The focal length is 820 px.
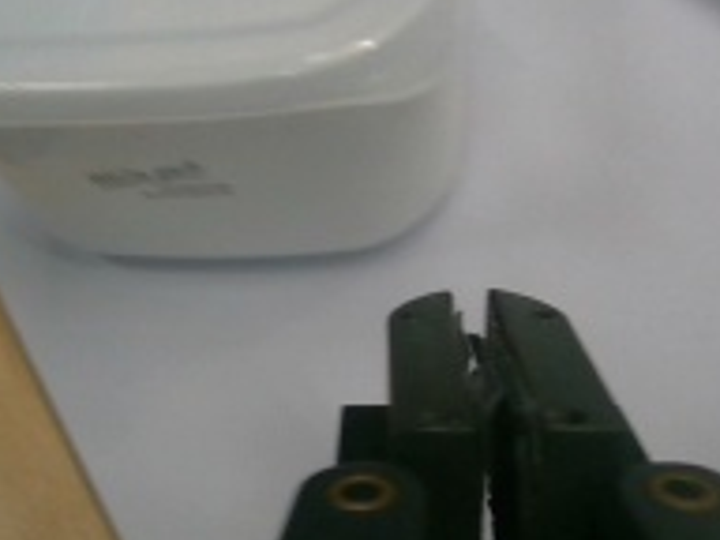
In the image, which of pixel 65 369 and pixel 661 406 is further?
pixel 65 369

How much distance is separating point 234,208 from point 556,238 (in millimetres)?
75

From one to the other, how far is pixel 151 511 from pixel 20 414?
2.22 inches

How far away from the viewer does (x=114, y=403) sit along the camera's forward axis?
187 millimetres

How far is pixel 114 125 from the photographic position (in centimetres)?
15.2

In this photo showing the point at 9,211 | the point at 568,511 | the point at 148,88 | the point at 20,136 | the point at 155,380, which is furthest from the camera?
the point at 9,211

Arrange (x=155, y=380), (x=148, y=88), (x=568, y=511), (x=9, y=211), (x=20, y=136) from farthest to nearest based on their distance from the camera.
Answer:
(x=9, y=211) > (x=155, y=380) > (x=20, y=136) > (x=148, y=88) > (x=568, y=511)

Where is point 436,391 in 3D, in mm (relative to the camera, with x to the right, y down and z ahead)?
(8, 13, 85)

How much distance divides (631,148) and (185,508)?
0.135 metres

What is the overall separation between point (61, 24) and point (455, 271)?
0.317 feet

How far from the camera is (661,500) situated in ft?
0.216

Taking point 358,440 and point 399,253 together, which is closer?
point 358,440

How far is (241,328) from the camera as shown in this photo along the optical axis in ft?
0.631

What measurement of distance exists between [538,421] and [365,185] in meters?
0.099

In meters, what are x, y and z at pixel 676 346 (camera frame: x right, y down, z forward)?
(0.068, 0.017, 0.171)

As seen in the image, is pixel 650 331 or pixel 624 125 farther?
pixel 624 125

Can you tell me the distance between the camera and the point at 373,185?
170 millimetres

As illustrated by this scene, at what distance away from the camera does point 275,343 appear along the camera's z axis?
188 mm

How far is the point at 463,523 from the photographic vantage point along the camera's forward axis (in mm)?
77

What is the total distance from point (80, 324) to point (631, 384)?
0.423 ft

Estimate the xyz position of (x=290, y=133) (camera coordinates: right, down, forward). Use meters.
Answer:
(-0.012, -0.025, 0.152)

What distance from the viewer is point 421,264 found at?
0.193 metres

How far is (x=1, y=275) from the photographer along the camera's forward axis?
0.212 metres
